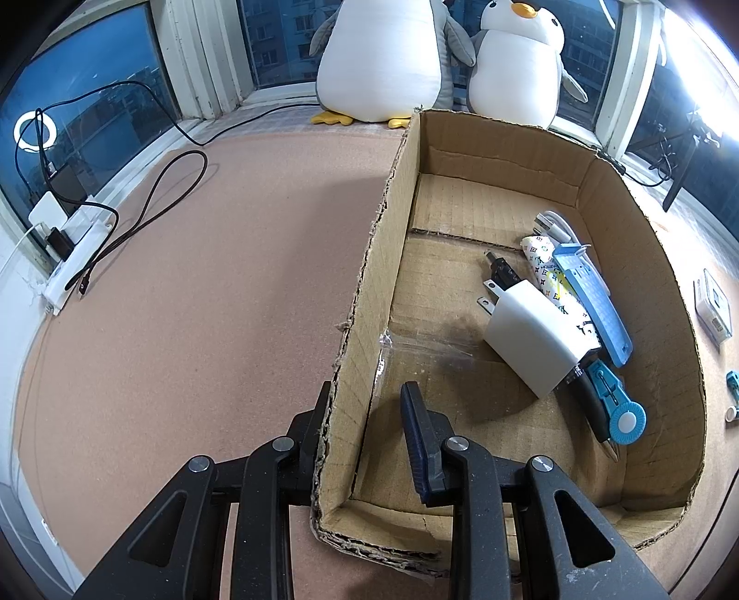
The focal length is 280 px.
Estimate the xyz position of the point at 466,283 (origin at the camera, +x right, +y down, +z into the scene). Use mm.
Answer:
(57, -19, 162)

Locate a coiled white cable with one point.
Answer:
[552, 224]

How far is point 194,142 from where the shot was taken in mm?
337

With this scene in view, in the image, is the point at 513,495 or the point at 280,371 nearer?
the point at 513,495

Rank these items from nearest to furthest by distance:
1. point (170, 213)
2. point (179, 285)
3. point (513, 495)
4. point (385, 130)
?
point (513, 495) → point (179, 285) → point (170, 213) → point (385, 130)

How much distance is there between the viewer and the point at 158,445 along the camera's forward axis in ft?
0.40

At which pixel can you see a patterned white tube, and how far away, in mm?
(547, 267), 138 mm

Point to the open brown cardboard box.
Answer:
(614, 194)

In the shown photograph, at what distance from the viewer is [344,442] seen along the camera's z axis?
0.284ft

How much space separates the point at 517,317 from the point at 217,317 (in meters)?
0.17

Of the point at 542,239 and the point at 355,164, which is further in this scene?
the point at 355,164

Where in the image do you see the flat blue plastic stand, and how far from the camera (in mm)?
(593,304), 120 mm

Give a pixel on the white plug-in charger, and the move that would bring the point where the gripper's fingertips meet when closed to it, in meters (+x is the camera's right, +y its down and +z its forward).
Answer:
(530, 336), offset (0.069, -0.025, -0.023)

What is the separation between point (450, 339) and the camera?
5.68 inches

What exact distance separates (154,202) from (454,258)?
0.34 m

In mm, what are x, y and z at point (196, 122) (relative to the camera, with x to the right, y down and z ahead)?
(-333, -368, 372)

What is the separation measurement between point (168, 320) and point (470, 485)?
0.660 ft

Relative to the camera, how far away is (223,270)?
0.18 meters

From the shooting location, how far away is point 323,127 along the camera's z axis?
30.3 centimetres

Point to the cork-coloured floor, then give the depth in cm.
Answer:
(208,276), 18.0 cm

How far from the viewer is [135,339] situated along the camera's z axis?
0.16m

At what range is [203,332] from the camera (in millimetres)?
158

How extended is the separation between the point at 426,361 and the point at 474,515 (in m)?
0.09
